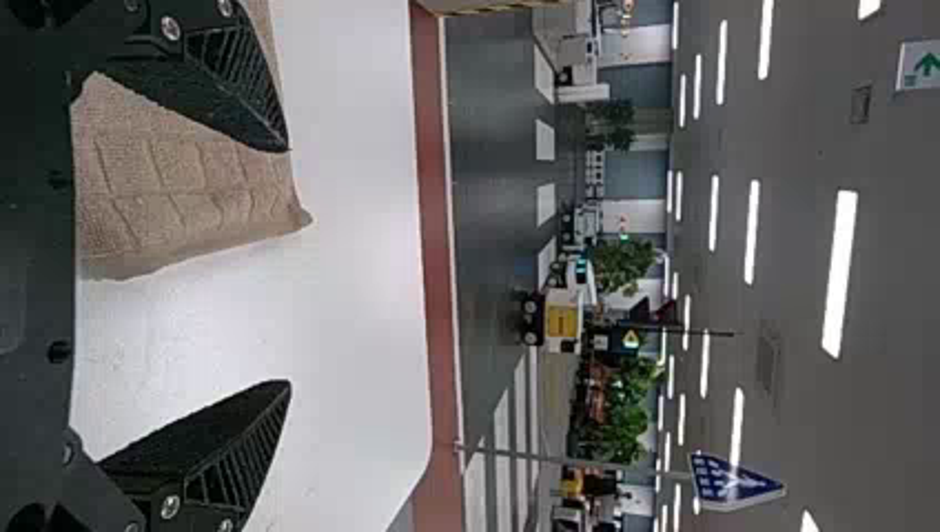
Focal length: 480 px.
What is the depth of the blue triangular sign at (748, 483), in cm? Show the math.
True size ~ 53.7 cm
Edge pixels: (695, 483), (783, 483)
Size in the image = 783 - 695 = 88 px
Distance from the camera = focal length * true size / size in the image = 480 * 53.7 / 88 = 292.9 cm
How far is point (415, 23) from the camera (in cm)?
270.5
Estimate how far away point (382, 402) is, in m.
0.536
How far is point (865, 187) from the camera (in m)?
3.255
